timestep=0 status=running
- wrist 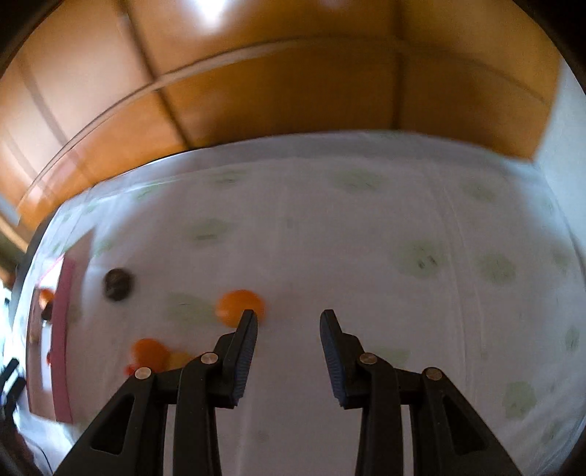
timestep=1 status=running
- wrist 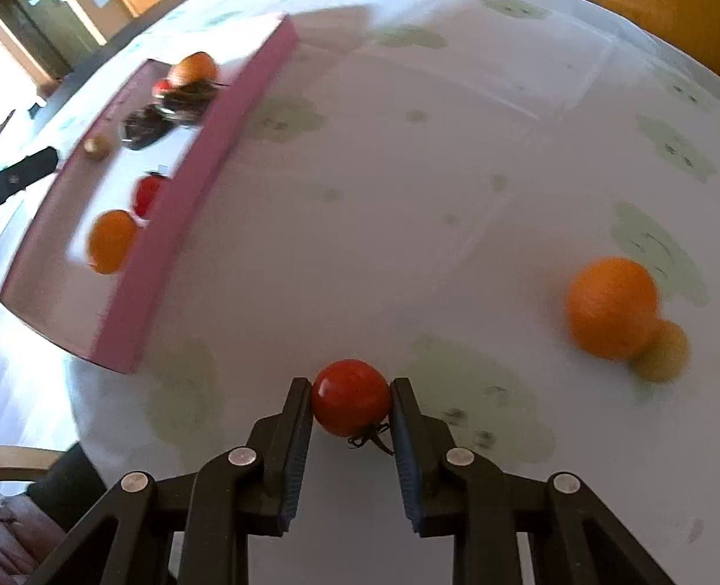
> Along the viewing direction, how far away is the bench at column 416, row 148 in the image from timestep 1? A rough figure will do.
178 mm
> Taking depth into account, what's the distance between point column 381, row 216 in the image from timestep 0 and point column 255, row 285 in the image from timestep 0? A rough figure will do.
149 mm
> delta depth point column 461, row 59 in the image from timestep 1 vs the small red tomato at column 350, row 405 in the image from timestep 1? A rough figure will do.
99 mm
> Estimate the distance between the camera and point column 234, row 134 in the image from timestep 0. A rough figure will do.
353 mm
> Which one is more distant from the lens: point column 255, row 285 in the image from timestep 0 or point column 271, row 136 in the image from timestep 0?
Point column 271, row 136 in the image from timestep 0
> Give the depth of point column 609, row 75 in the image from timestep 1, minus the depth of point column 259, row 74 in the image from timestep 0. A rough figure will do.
-75 mm
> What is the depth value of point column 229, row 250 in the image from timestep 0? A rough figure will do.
234 mm
